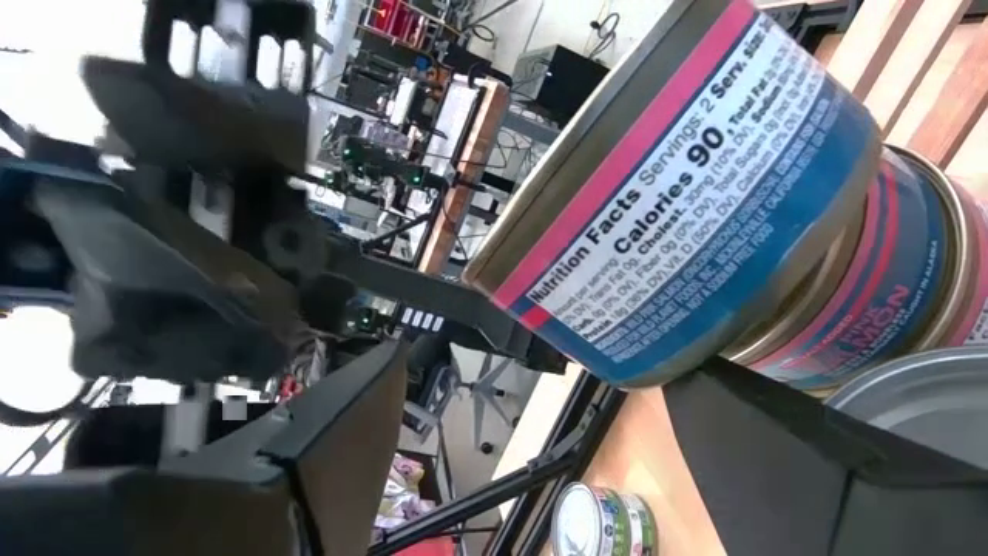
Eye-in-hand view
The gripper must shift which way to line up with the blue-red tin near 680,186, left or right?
right

